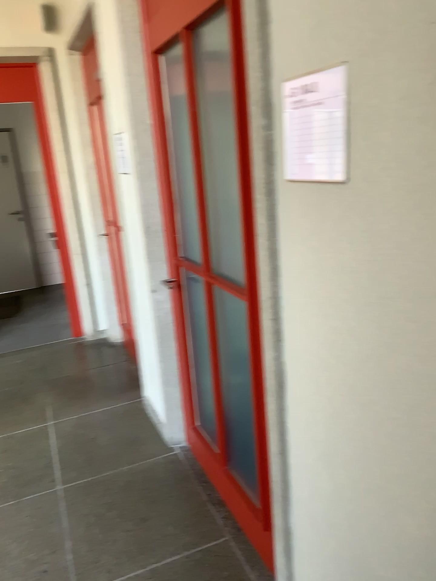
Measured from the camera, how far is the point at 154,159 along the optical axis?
2.25m

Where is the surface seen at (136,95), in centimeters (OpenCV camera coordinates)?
(-40, -94, 239)

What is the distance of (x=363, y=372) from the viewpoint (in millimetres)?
981

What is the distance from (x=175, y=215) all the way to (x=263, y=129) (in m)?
1.24

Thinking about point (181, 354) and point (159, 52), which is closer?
point (159, 52)

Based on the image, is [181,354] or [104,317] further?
[104,317]

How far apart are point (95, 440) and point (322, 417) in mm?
1972

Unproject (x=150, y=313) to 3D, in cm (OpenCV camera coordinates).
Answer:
(-37, 16, 267)

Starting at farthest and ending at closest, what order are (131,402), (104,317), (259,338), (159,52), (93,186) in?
1. (104,317)
2. (93,186)
3. (131,402)
4. (159,52)
5. (259,338)

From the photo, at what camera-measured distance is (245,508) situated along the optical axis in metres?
2.03

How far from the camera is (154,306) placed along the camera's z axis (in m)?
2.58

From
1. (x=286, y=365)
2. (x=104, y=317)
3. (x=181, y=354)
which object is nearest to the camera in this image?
(x=286, y=365)

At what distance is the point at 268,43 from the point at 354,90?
1.01 feet

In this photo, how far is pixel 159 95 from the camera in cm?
211

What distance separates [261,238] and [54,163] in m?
3.28

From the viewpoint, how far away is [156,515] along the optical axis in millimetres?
2178

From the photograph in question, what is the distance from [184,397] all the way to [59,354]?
6.44 ft

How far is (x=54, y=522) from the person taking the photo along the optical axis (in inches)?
86.1

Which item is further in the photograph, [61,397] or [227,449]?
[61,397]

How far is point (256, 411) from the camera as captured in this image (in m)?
1.71

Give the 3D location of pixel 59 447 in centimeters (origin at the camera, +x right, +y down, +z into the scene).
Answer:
(-91, 94, 276)

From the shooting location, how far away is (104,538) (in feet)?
6.80

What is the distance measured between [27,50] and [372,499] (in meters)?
3.98
